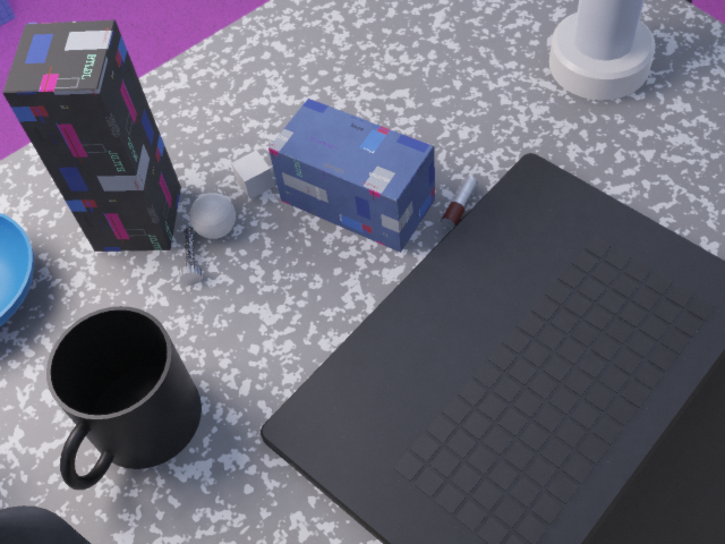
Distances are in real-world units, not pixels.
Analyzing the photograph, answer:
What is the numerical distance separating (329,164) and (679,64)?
0.376 m

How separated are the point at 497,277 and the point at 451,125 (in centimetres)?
18.2

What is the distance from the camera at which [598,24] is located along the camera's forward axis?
2.625ft

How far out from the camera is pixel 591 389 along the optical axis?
0.681 meters

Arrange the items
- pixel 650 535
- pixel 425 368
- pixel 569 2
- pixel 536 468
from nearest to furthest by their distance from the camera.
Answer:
1. pixel 650 535
2. pixel 536 468
3. pixel 425 368
4. pixel 569 2

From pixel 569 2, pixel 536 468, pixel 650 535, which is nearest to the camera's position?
pixel 650 535

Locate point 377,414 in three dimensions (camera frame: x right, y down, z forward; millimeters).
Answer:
(12, 108, 683)

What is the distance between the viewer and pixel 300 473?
2.196ft

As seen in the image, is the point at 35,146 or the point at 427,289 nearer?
the point at 35,146

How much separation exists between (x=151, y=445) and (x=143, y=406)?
2.25 inches

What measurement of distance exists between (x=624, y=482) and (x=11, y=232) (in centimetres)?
54.6

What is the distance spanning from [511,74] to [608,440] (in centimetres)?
38.8

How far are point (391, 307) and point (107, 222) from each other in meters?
0.252

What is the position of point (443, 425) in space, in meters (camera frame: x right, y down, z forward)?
(0.060, 0.115, 0.673)

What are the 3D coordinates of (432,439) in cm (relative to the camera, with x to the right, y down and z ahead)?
(5.2, 12.4, 66.9)

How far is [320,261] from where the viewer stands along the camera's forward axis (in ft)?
2.550

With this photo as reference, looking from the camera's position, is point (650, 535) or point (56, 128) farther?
point (56, 128)

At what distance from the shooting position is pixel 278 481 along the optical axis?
673 millimetres

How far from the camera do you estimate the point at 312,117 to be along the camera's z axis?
76.8 cm

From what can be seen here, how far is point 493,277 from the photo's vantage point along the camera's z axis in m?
0.741

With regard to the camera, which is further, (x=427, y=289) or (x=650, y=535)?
(x=427, y=289)

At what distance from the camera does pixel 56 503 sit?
2.219 feet

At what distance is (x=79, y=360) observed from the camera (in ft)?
2.212
